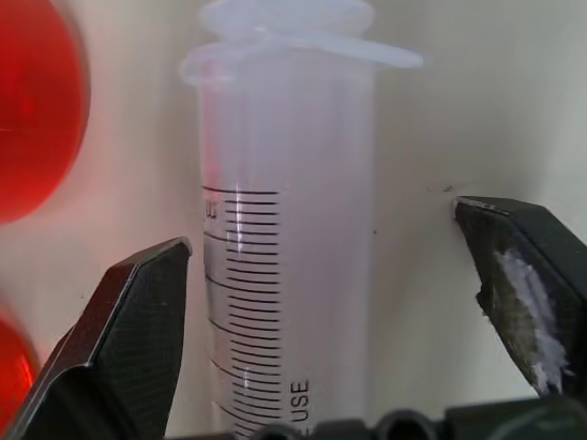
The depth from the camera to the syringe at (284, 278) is 8.7 cm.
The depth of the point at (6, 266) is 13.5 cm.
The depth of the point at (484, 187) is 9.7 cm.
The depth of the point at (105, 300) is 7.1 cm.
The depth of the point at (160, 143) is 11.5 cm.
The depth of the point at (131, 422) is 6.5 cm.
